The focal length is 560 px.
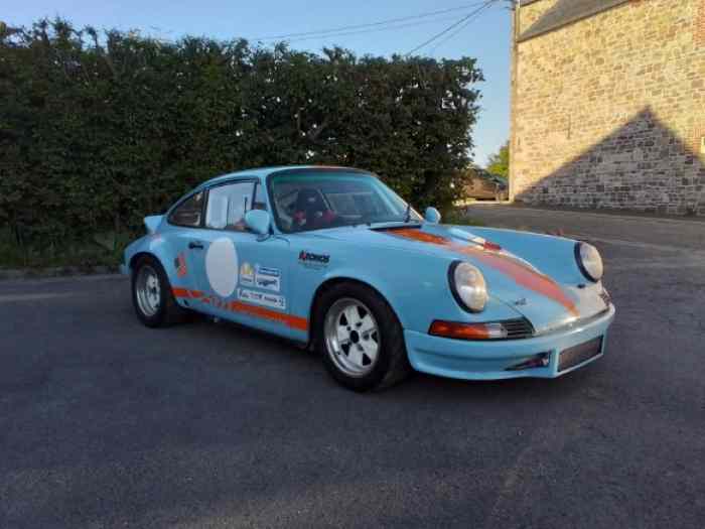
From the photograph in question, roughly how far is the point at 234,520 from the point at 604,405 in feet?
7.00

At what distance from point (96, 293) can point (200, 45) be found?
430 cm

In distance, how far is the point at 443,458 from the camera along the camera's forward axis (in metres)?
2.60

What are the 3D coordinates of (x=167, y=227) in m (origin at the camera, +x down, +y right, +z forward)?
(-0.34, -1.67, 5.05)

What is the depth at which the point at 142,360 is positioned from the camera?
164 inches

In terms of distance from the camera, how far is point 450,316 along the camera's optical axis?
2967mm

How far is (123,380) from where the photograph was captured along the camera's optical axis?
3.74 metres

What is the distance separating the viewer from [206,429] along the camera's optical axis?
9.73 feet

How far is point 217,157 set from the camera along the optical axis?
28.8ft

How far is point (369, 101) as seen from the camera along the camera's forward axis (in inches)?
372

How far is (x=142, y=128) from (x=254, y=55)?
7.10 ft

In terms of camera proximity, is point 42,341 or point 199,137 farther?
point 199,137

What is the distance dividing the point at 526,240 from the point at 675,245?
738 centimetres

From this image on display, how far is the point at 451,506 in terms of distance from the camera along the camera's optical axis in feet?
7.29

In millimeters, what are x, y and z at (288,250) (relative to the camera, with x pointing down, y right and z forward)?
(-95, -430, 3764)

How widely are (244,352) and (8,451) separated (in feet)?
5.96

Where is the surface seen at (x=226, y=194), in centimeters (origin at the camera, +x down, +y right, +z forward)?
(-57, -103, 456)

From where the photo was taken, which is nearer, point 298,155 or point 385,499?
point 385,499

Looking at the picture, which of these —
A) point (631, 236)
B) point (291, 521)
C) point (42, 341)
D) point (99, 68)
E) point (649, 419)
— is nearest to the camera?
point (291, 521)

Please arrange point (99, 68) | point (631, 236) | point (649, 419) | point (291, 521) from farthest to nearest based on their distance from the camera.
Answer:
point (631, 236) > point (99, 68) > point (649, 419) > point (291, 521)

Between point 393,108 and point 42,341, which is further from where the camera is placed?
point 393,108

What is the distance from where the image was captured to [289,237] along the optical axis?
3846 millimetres

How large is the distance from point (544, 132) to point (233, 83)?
16858mm
